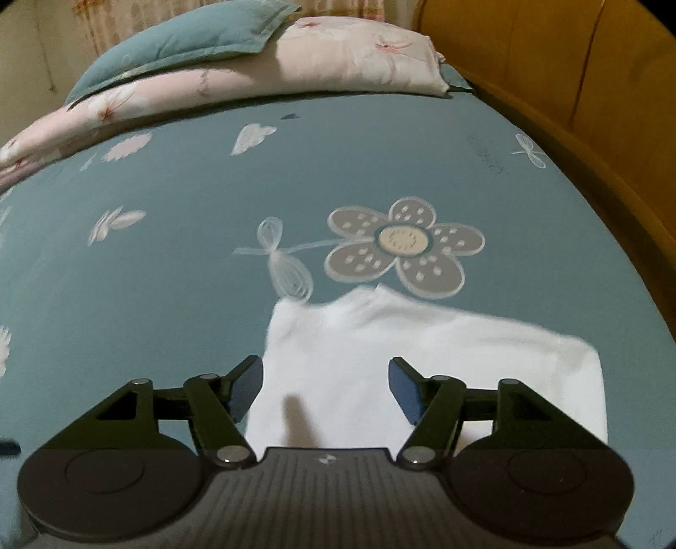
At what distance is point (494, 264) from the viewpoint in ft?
0.895

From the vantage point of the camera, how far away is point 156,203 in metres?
0.406

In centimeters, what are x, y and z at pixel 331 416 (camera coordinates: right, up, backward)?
(0.3, -7.6, -18.1)

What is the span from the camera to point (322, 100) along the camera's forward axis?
63.0 centimetres

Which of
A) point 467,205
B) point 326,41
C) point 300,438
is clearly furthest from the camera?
point 326,41

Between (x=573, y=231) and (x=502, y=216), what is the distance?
0.334 ft

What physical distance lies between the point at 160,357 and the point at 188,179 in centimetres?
31.1

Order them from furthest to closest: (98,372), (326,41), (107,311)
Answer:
(326,41), (107,311), (98,372)

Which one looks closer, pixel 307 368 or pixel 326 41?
pixel 307 368

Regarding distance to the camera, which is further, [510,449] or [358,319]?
[358,319]

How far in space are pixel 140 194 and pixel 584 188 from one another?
700 millimetres

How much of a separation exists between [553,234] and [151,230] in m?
0.497

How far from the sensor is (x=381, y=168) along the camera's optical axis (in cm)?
40.4

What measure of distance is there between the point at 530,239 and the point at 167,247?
0.413 m

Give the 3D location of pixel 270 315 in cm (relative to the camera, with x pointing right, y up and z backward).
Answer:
(-4.8, -2.0, -26.1)

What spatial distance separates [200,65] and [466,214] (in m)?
0.729

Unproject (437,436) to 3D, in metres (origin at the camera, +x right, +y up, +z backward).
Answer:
(0.025, -0.033, -0.064)

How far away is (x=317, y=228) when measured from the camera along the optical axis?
13.00 inches

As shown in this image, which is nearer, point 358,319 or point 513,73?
point 358,319

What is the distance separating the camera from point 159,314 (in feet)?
0.892

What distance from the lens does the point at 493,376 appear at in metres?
0.179

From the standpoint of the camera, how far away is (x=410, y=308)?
0.226 meters

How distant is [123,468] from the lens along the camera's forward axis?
47 millimetres
